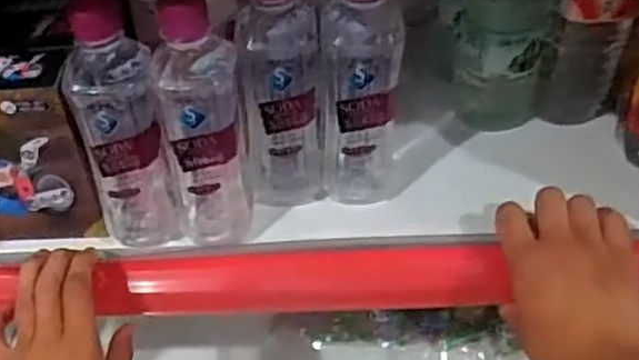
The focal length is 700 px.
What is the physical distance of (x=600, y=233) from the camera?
0.497 m

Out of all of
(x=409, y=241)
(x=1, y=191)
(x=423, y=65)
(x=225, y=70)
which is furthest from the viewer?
(x=423, y=65)

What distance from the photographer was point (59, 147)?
470 mm

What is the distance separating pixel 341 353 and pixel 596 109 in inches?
14.57

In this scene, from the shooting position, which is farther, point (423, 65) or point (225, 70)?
point (423, 65)

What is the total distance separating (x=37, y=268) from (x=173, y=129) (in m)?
0.155

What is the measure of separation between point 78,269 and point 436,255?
0.268m

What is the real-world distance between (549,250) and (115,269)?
0.312 metres

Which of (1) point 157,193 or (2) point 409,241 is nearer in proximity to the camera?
(1) point 157,193

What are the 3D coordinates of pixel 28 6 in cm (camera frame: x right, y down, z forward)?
(-21.7, -13.0, 49.9)

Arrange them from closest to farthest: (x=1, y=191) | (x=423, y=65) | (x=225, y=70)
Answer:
(x=225, y=70)
(x=1, y=191)
(x=423, y=65)

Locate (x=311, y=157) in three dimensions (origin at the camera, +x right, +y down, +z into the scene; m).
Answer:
(-0.006, -0.017, 0.533)

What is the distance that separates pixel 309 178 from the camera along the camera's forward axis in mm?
543

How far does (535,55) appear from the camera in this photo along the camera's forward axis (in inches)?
22.01

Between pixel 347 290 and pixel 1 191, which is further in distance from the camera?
pixel 347 290

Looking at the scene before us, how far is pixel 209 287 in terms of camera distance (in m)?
0.546

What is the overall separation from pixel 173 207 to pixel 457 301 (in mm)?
228

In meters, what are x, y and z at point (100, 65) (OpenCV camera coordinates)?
(-0.139, -0.073, 0.430)

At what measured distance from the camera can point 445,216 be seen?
54.9 centimetres

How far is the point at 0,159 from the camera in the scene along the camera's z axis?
47.3 centimetres

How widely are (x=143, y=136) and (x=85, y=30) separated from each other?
0.258ft

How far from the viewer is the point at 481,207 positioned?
0.550 m

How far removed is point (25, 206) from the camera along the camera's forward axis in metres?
0.507
